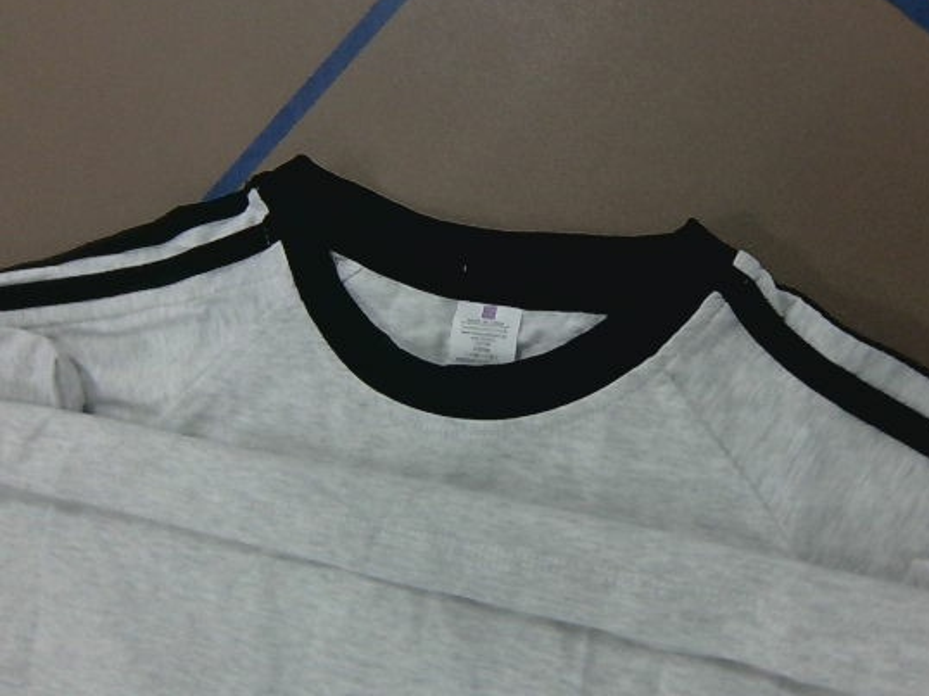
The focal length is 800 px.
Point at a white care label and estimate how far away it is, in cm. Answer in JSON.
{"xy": [486, 329], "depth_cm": 30.0}
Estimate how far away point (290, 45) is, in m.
0.34
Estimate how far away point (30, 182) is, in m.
0.36
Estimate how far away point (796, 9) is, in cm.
29.3
